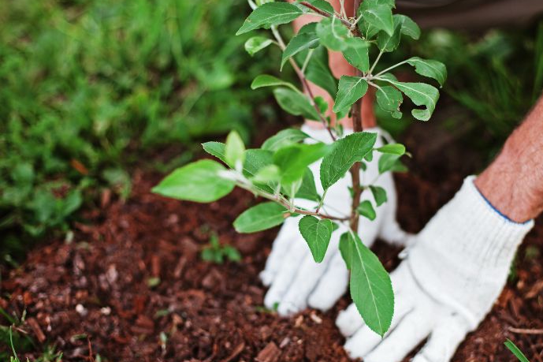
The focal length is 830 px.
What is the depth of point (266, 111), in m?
1.067
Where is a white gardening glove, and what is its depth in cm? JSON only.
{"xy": [440, 286], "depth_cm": 84.0}
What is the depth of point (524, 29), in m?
1.110
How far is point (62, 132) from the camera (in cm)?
102.4
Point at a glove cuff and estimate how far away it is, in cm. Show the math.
Location: (484, 227)
Edge pixels: (455, 194), (512, 258)
Size in pixels = √((512 − 455)² + (258 − 194)²) = 86 px
Physical size ≈ 8.4 cm
Depth = focal length × physical size ÷ size in pixels = 830 × 8.4 ÷ 86 = 81.1 cm
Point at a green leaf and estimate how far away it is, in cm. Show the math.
Location: (368, 284)
Edge pixels: (348, 231), (385, 332)
Size in pixels = √((385 − 348)² + (332 − 231)²) = 108 px
Physical size ≈ 9.1 cm
Depth = focal length × physical size ÷ size in pixels = 830 × 9.1 ÷ 108 = 69.9 cm
